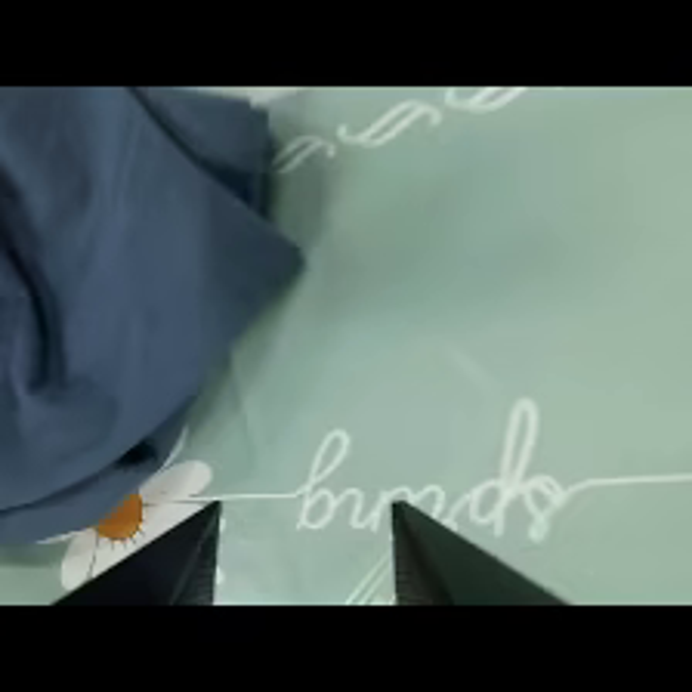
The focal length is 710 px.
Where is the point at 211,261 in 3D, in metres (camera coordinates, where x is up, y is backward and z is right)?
(0.040, -0.228, -0.029)

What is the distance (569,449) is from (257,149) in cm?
13.8

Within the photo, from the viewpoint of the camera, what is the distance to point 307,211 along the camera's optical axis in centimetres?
23.9

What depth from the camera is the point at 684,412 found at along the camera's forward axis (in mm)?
196

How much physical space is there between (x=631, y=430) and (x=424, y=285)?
7.4 centimetres

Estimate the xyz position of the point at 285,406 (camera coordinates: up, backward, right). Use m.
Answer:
(-0.008, -0.262, -0.005)

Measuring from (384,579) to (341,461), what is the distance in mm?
46

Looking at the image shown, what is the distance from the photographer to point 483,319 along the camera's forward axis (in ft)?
0.71

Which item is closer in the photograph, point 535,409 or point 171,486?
point 535,409

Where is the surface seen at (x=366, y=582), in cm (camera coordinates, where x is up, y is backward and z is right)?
(-7.3, -26.2, 2.4)

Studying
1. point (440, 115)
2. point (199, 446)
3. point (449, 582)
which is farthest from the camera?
point (199, 446)

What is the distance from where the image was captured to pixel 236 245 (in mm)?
229

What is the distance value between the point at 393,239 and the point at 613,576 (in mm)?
123

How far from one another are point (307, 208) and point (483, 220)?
0.06m

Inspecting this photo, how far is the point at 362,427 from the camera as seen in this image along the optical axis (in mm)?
248

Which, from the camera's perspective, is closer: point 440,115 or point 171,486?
point 440,115

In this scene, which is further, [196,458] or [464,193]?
[196,458]

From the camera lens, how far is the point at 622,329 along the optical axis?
199mm

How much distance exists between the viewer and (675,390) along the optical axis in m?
0.20

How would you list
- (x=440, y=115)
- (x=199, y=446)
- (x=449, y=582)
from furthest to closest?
(x=199, y=446)
(x=440, y=115)
(x=449, y=582)

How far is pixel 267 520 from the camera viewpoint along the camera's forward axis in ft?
0.92

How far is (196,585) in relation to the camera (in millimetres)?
161

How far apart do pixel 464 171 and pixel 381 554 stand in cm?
13.4
